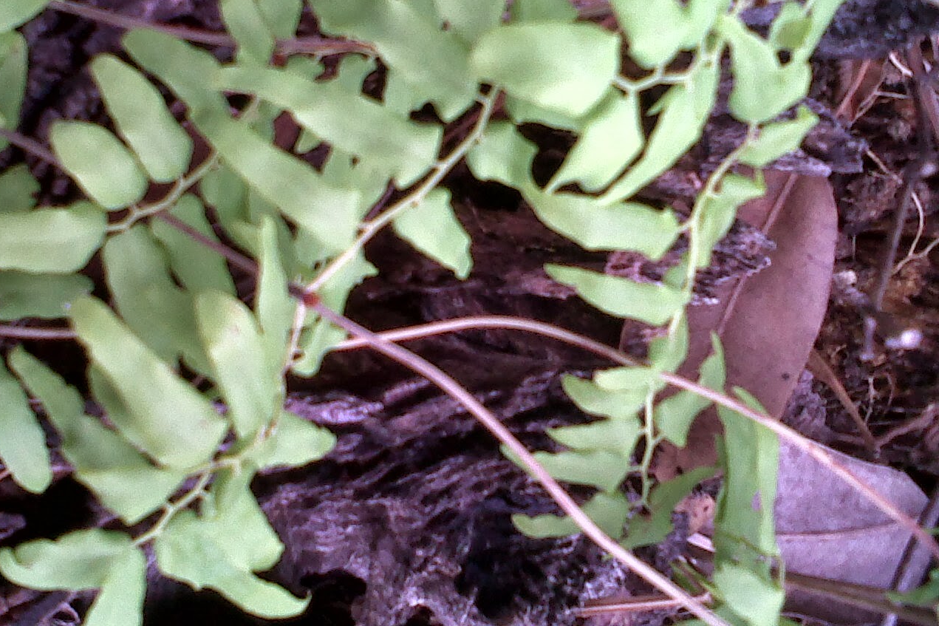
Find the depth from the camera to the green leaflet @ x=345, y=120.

146 millimetres.

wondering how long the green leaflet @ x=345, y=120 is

26 millimetres.

